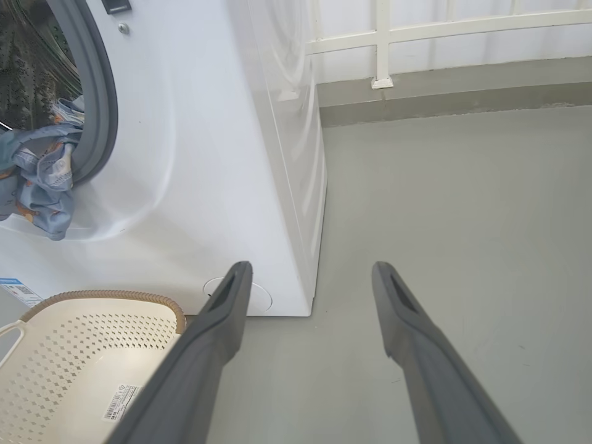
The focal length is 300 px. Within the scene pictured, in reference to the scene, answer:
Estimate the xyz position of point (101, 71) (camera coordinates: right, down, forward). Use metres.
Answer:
(-0.174, -0.135, 0.266)

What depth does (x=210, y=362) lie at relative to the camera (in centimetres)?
6.8

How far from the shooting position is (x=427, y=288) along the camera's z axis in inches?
19.43

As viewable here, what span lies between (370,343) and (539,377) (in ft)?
0.707

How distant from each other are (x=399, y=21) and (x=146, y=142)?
892mm

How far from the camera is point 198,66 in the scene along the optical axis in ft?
0.770

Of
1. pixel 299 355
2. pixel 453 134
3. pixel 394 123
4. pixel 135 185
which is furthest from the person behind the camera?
pixel 394 123

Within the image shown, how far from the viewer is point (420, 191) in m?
0.672

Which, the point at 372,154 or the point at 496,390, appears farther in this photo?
the point at 372,154

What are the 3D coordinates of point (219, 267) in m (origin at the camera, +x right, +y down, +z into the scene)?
(-0.103, 0.063, 0.412)

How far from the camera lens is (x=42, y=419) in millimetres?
438

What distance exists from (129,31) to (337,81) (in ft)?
2.965

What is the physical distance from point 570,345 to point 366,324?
0.274 metres

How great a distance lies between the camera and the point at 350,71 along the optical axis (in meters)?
1.013

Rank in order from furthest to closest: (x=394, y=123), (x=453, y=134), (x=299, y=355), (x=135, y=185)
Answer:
(x=394, y=123)
(x=453, y=134)
(x=299, y=355)
(x=135, y=185)

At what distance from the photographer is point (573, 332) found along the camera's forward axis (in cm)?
39.9

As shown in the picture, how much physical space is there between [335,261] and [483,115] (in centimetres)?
66.6

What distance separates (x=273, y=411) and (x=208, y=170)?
12.90 inches

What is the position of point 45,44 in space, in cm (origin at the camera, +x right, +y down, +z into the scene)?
(-50.1, -35.7, 58.6)

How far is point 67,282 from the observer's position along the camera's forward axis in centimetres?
49.7

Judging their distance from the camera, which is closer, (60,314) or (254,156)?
(254,156)

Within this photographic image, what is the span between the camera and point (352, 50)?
3.163 feet

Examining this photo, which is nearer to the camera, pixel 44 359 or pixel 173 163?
pixel 173 163
